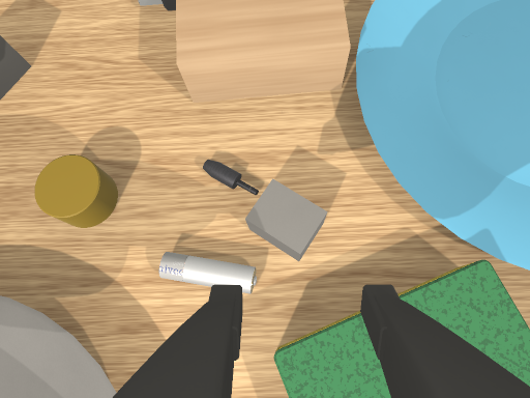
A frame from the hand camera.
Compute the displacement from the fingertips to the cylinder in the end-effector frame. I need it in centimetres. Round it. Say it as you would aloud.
Left eleven centimetres, up one centimetre, forward nine centimetres.
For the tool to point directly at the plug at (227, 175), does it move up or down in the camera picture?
Up.
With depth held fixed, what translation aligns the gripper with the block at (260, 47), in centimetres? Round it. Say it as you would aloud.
Left one centimetre, up eight centimetres.
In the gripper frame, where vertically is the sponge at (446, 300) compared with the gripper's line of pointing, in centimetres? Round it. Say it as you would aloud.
Down three centimetres.
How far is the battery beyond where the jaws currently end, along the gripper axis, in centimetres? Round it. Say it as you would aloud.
Six centimetres.
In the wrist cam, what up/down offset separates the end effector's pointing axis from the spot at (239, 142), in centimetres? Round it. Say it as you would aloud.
Up three centimetres.
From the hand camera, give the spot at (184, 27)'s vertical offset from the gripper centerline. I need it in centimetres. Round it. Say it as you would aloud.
Up nine centimetres.
